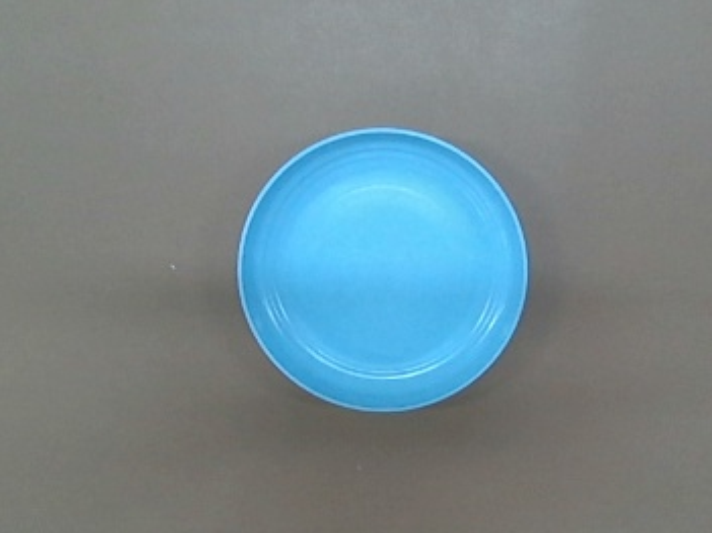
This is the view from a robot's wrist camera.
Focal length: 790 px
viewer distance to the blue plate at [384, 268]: 556 mm
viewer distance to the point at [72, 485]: 601 mm
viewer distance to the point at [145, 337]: 579 mm
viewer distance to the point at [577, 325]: 563 mm
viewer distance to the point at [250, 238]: 540 mm
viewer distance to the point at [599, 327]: 562 mm
